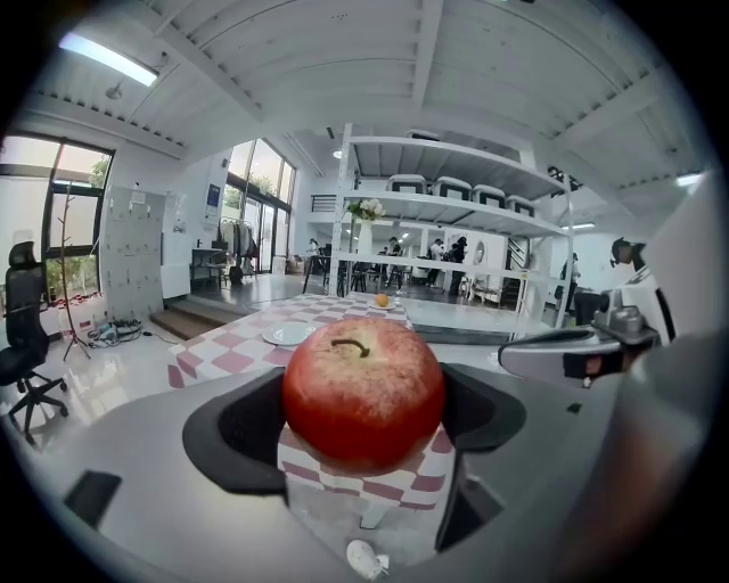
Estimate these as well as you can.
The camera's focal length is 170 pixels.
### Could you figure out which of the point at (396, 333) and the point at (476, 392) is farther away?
The point at (396, 333).

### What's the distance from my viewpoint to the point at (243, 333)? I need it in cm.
Approx. 43.4 cm.

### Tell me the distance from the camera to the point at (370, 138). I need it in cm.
Approx. 98.3 cm.

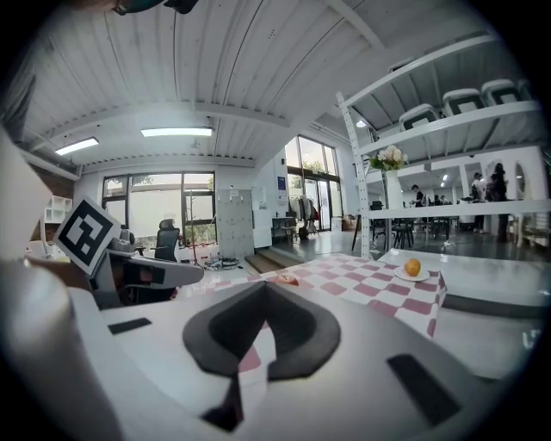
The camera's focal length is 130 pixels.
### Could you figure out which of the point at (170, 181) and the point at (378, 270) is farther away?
The point at (170, 181).

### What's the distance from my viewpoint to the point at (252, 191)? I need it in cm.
Approx. 349.5 cm.

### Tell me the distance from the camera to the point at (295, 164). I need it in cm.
Approx. 479.1 cm.

